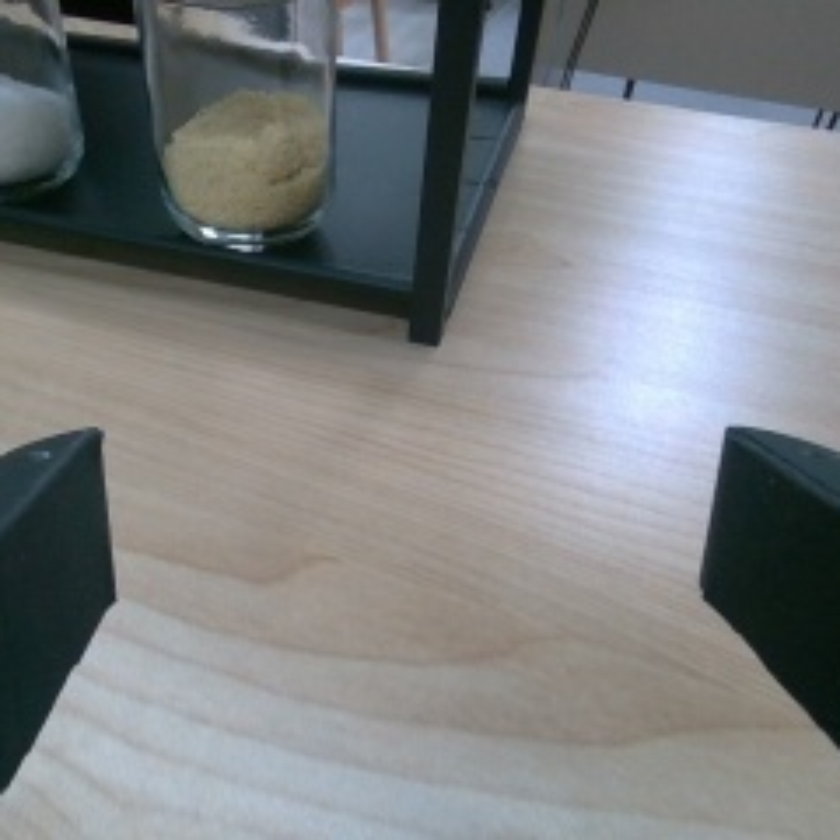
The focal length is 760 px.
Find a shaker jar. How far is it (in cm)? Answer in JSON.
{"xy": [239, 54], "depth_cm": 21.3}
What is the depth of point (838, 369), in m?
0.237
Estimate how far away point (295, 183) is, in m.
0.243
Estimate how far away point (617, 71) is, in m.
1.347
